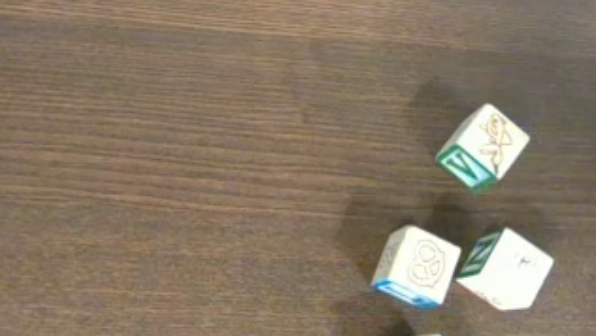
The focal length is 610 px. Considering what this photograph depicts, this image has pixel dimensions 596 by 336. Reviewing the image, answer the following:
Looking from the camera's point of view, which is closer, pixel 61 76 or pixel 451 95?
pixel 61 76

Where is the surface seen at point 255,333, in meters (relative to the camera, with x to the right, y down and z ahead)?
(-0.022, 0.085, 0.309)

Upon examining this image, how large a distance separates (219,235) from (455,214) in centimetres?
13.3

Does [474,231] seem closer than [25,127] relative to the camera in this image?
No

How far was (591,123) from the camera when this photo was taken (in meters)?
0.382

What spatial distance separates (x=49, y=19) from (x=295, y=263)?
190 millimetres

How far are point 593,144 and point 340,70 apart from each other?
158 mm

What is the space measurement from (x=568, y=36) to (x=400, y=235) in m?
0.182

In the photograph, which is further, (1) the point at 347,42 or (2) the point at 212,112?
(1) the point at 347,42

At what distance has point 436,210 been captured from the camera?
13.68 inches

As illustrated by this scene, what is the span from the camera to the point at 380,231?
338mm

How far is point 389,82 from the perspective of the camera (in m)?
0.366

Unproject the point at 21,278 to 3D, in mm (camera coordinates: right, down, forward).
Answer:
(-139, 55, 295)

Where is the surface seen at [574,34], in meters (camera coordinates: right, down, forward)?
(0.170, -0.081, 0.399)

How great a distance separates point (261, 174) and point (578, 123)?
0.195 metres

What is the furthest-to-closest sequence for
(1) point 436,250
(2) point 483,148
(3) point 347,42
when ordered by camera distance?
(3) point 347,42 → (2) point 483,148 → (1) point 436,250

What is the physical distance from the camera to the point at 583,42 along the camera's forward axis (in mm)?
398

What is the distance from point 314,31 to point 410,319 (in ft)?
0.566

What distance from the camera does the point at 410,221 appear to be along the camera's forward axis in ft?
1.124

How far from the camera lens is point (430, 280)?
30.2 cm

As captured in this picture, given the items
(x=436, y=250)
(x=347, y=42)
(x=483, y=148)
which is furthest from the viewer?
(x=347, y=42)

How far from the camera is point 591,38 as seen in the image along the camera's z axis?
40.0 centimetres

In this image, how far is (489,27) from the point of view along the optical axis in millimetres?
389
